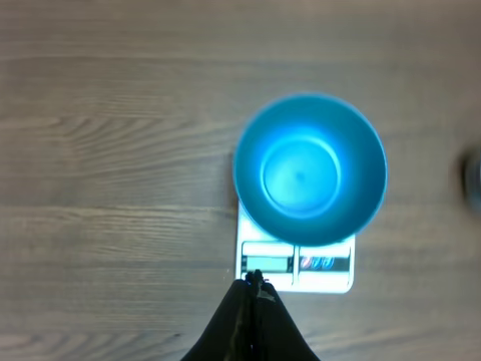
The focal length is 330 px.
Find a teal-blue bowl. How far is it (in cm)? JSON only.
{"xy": [310, 160], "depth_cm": 42.2}
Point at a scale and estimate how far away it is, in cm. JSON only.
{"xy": [301, 269], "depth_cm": 42.1}
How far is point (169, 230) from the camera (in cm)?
43.2
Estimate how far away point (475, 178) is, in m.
0.430
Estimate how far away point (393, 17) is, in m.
0.490
